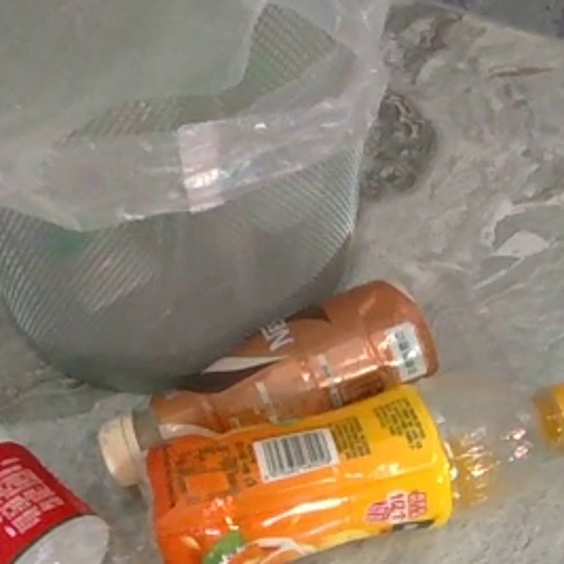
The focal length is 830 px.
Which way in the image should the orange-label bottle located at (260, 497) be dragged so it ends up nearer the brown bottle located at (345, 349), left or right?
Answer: right
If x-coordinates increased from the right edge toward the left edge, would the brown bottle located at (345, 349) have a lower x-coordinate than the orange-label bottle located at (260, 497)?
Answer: yes
